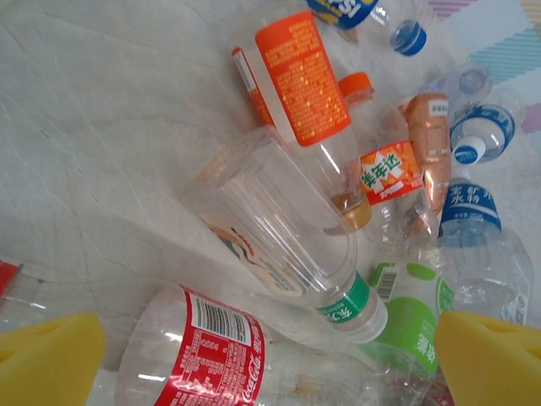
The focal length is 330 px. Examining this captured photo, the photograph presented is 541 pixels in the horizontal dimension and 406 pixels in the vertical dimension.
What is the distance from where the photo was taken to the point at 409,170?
26.3 centimetres

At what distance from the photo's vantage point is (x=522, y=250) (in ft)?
1.323

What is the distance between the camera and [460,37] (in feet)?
1.676

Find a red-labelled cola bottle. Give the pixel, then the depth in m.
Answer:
(211, 355), 0.140 m

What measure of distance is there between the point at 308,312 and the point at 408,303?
0.256ft

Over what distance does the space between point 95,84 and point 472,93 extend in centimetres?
42.0

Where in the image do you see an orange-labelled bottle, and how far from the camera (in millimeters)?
(300, 80), 201 millimeters

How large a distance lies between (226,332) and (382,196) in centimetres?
17.3

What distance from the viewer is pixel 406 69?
0.394 meters

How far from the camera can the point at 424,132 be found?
0.967 feet

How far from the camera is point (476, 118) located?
15.67 inches

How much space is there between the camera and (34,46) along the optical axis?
0.551 ft

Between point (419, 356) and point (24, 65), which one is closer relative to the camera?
point (24, 65)

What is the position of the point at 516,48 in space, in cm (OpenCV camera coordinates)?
(38.7, -24.0, 50.8)

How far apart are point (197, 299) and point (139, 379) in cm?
4.1

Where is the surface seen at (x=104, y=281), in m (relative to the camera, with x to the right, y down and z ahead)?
(-0.085, 0.040, 0.173)

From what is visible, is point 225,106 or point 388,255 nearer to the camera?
point 225,106

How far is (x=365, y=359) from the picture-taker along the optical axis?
0.280 metres

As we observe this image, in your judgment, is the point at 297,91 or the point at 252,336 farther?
the point at 297,91
